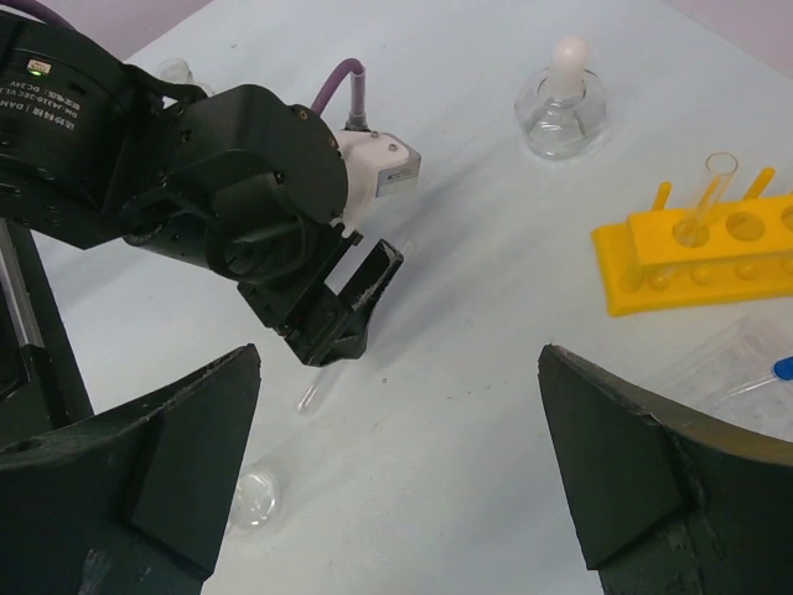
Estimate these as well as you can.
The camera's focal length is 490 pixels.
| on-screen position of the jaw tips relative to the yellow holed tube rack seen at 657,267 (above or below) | Below. |
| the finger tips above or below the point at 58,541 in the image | Above. |
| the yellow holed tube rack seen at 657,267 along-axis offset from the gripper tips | 132 millimeters. |
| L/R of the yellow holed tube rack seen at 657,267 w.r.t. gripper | Right. |
